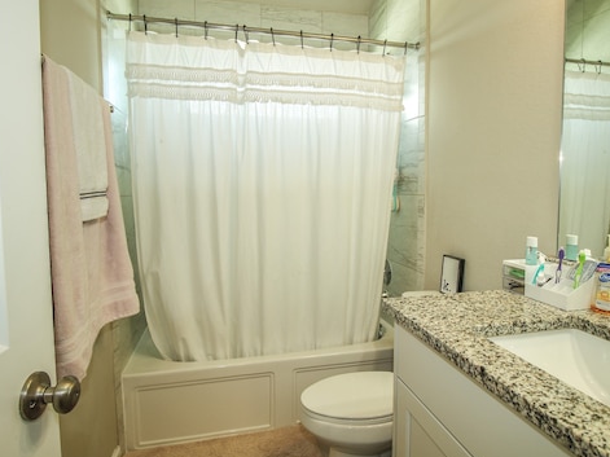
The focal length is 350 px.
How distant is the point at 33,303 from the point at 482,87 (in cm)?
163

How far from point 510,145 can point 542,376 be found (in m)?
0.95

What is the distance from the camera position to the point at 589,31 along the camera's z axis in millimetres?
1009

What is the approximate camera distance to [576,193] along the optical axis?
3.56ft

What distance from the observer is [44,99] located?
0.87m

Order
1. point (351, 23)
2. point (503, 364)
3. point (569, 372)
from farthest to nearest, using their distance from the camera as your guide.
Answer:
point (351, 23), point (569, 372), point (503, 364)

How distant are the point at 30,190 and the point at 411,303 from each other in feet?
3.16

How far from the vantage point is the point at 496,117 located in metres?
1.36

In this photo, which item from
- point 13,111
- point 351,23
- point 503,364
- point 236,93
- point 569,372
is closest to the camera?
point 13,111

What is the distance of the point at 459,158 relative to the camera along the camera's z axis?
1.59 metres

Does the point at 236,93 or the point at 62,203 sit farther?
the point at 236,93

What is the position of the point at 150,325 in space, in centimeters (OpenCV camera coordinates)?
(-79, 50, 184)

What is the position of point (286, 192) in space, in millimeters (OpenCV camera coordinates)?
(-92, -198, 1890)

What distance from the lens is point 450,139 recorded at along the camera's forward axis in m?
1.66

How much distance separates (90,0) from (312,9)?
67.3 inches

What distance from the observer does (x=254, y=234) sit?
187 cm

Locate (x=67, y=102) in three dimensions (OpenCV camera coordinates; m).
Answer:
(-0.65, -0.35, 0.98)

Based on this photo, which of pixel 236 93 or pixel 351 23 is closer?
pixel 236 93

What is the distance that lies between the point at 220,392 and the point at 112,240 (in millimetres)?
984

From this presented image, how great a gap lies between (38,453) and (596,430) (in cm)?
87

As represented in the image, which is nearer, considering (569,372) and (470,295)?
(569,372)

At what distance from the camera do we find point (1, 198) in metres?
0.53

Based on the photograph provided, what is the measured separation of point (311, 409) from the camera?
4.48 ft
